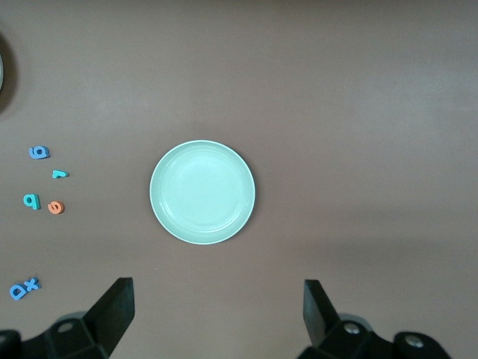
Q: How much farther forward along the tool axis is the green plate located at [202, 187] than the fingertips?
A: 405 mm
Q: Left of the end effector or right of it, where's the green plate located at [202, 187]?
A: left
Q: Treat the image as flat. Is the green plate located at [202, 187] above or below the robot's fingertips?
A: above
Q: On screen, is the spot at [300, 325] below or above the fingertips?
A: below
